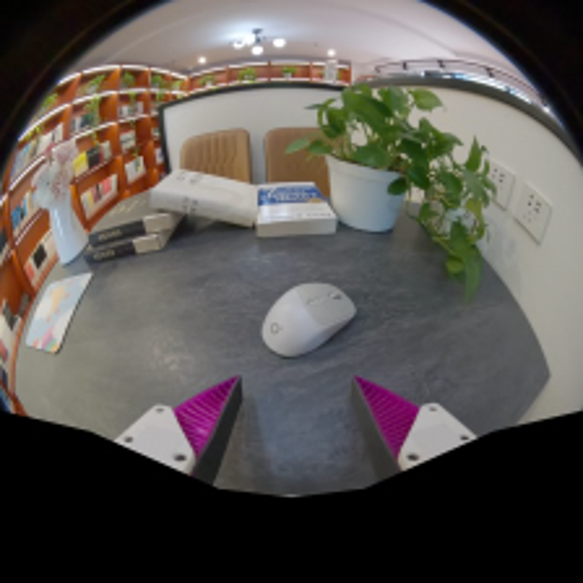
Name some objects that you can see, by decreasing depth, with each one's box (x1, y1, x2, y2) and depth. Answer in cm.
brown chair: [180, 128, 250, 182], 103.0 cm
brown chair: [265, 128, 331, 195], 88.6 cm
white book: [255, 182, 338, 237], 40.3 cm
white book: [151, 169, 258, 226], 38.7 cm
white vase: [325, 156, 403, 232], 35.4 cm
gray book: [88, 190, 185, 247], 35.4 cm
potted green plant: [286, 83, 495, 299], 24.3 cm
white computer mouse: [263, 284, 357, 357], 21.6 cm

